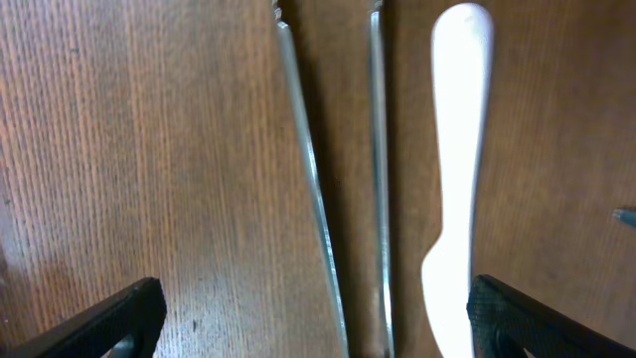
Query: Between the point at (368, 338) and the point at (243, 186), which is nearer the lens? Use a full sentence.
Result: In the comparison between the point at (243, 186) and the point at (368, 338), the closer to the camera is the point at (243, 186).
Query: How far is the point at (509, 97) from where the picture was taken? Use a full sentence.
Result: The point at (509, 97) appears at a camera distance of 13.4 centimeters.
Query: Check whether the distance from the camera to the point at (447, 180) is below 10 centimeters. Reply YES or NO.
Result: NO
Query: how far away is the point at (510, 172) from the camera in this shot
Use a full sentence.
Result: The estimated depth of the point at (510, 172) from the camera is 14.2 centimeters.
Query: Report the depth value at the point at (131, 150). Use a full sentence.
Result: The range from the camera to the point at (131, 150) is 13.6 centimeters.
Query: Find the depth of the point at (448, 154). Use a full sentence.
Result: Looking through the camera, the point at (448, 154) is about 13.7 centimeters away.
